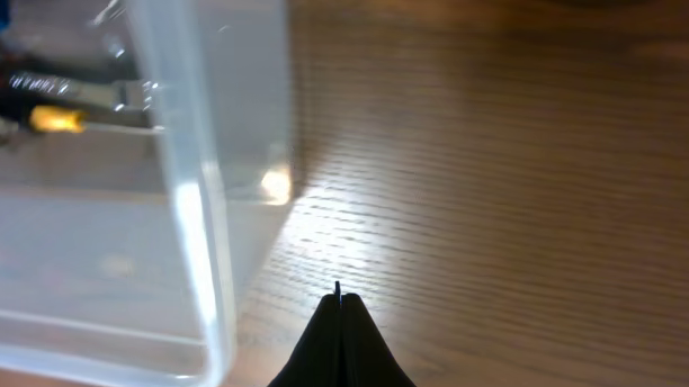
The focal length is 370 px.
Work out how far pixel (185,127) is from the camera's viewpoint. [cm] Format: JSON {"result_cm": 18.2}
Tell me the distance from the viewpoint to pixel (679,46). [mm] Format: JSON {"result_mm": 131}
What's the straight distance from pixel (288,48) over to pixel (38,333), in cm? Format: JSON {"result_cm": 30.3}
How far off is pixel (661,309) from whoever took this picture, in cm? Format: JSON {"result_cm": 17.4}
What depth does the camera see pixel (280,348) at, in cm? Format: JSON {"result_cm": 23.6}
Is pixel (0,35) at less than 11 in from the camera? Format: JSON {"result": true}
